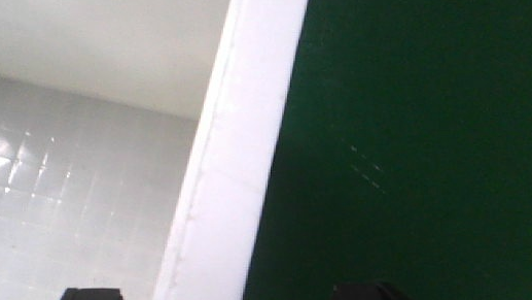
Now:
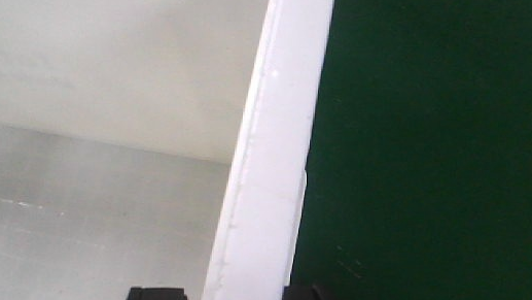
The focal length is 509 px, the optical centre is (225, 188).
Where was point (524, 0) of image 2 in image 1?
out of view
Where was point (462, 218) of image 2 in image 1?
[518, 107]
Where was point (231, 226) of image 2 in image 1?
moved
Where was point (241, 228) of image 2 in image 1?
moved
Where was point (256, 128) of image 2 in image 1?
moved
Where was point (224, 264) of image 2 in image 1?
moved
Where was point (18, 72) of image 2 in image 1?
out of view
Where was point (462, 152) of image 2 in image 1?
[525, 18]
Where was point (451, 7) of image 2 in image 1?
out of view
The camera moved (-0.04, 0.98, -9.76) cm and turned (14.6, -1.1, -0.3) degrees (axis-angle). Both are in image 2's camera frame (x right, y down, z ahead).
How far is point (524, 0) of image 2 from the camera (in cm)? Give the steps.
Match in image 1: out of view, so can't triangulate
Depth by eye ≈ 56.5 cm
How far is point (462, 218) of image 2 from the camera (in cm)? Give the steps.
Match in image 1: (518, 107)
Lens distortion: small
With the camera's turn undone = (518, 107) rotated by (-14.6, 1.1, 0.3) degrees = (529, 239)
Shift in x = 529 − 462 = 67 px
Pixels from centre = 529 − 225 = 304 px
Depth = (focal length × move right − pixels from centre × move ahead) / shift = (509 × (-0.04) − 304 × (-9.76)) / 67 = (-20.36 − (-2967.04)) / 67 = 2946.68 / 67 = 44.0 cm
